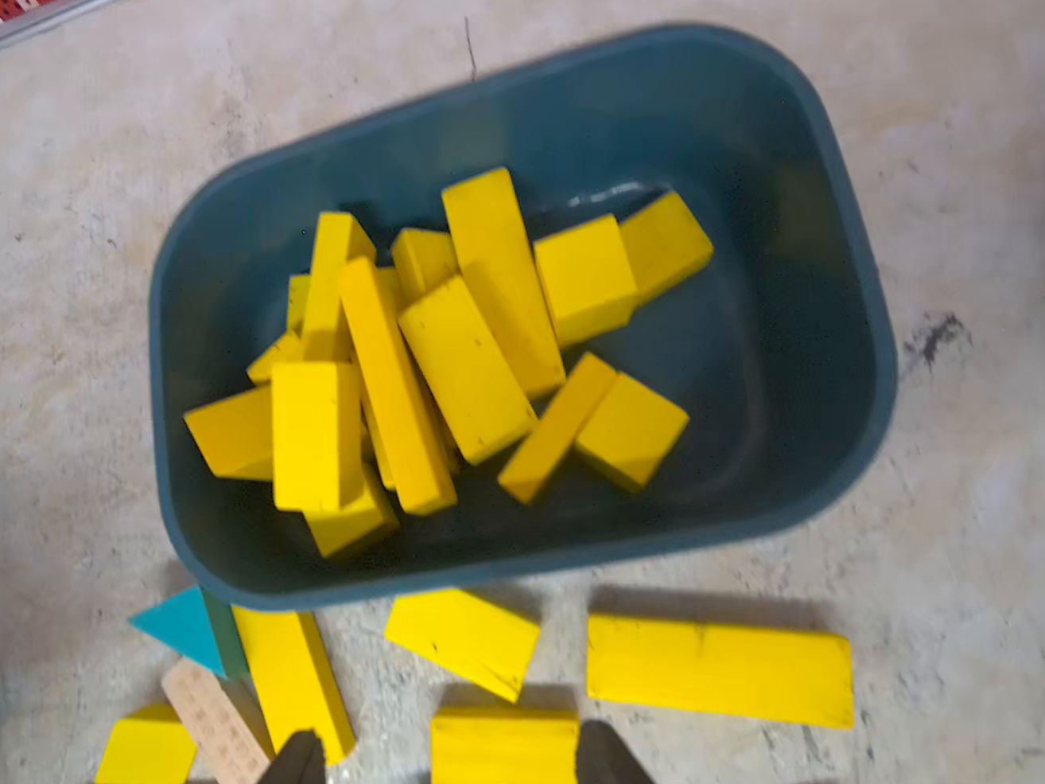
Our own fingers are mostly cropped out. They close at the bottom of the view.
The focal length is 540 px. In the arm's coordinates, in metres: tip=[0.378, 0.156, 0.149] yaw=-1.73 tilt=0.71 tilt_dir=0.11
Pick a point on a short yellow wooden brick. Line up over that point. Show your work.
Short yellow wooden brick: pixel (500, 754)
Spot straight below the gripper: (514, 673)
Error right in the image ≈ -0.007 m
Error up in the image ≈ -0.028 m
Image right, in the arm's axes = (cos(yaw), sin(yaw)) = (cos(-1.73), sin(-1.73)) = (-0.159, -0.987)
Image up, in the arm's axes = (-sin(yaw), cos(yaw)) = (0.987, -0.159)
Move = error right * image right + error up * image up = -0.007 * (-0.159, -0.987) + (-0.028) * (0.987, -0.159) = (-0.027, 0.011) m
Goal = tip + move = (0.378, 0.156) + (-0.027, 0.011) = (0.351, 0.167) m
Length of the move = sqrt((-0.027)^2 + 0.011^2) = 0.029 m
Lined up before moving (within 0.02 m)? 0.029 >= 0.02, so no
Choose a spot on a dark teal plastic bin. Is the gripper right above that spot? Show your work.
Dark teal plastic bin: pixel (834, 245)
Spot straight below the gripper: (514, 673)
Error right in the image ≈ 0.107 m
Error up in the image ≈ 0.130 m
Image right, in the arm's axes = (cos(yaw), sin(yaw)) = (cos(-1.73), sin(-1.73)) = (-0.159, -0.987)
Image up, in the arm's axes = (-sin(yaw), cos(yaw)) = (0.987, -0.159)
Move = error right * image right + error up * image up = 0.107 * (-0.159, -0.987) + 0.130 * (0.987, -0.159) = (0.111, -0.126) m
Goal = tip + move = (0.378, 0.156) + (0.111, -0.126) = (0.489, 0.030) m
Length of the move = sqrt(0.111^2 + (-0.126)^2) = 0.168 m
Lined up (within 0.02 m)? 0.168 >= 0.02, so no
